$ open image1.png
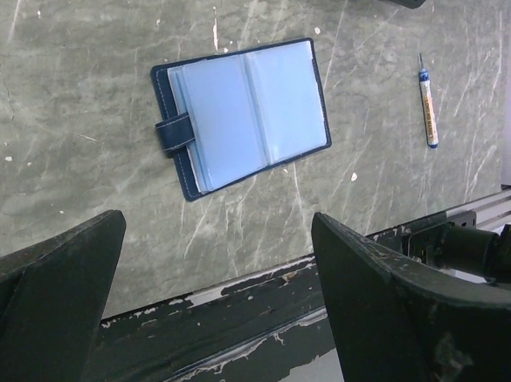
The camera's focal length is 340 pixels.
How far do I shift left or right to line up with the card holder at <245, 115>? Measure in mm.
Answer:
Right by 9 millimeters
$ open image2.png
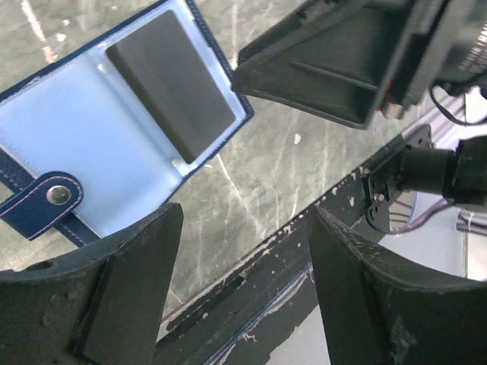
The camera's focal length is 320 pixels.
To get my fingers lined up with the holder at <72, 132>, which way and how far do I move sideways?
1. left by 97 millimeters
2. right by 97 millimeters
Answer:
1.
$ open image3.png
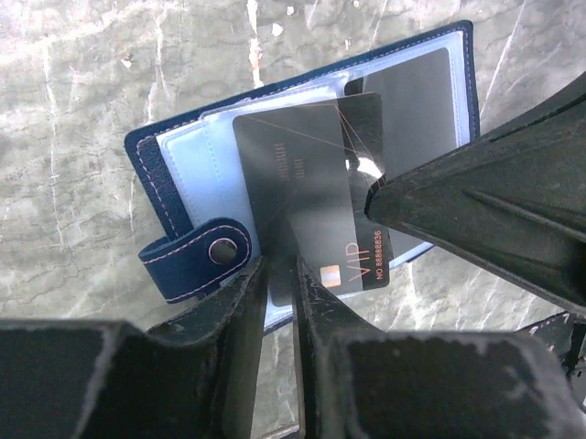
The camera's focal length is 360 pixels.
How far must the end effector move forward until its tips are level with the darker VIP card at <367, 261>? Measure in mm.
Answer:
7 millimeters
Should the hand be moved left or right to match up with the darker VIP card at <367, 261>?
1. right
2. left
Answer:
1.
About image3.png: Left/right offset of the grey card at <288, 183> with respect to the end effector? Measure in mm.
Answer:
Left by 3 millimeters
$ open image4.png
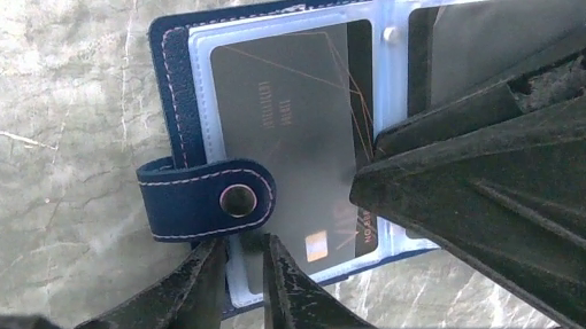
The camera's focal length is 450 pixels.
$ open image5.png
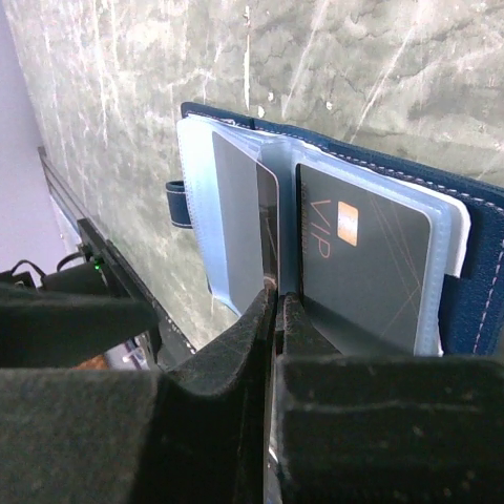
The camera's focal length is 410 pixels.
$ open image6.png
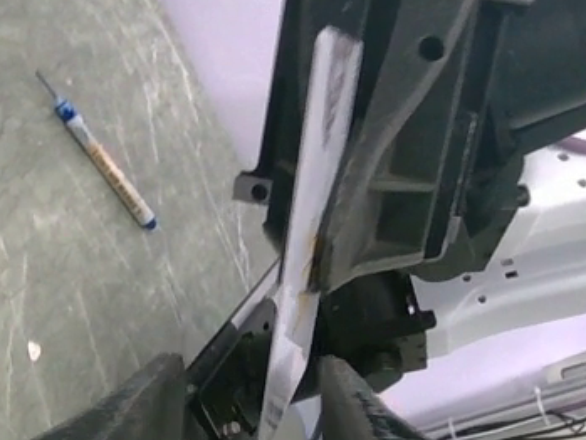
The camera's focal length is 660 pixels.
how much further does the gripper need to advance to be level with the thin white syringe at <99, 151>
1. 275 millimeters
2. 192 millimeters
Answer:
1.
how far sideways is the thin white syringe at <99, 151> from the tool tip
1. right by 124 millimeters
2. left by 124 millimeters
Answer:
2.
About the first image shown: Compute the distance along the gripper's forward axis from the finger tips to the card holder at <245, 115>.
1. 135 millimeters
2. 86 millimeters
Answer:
1.
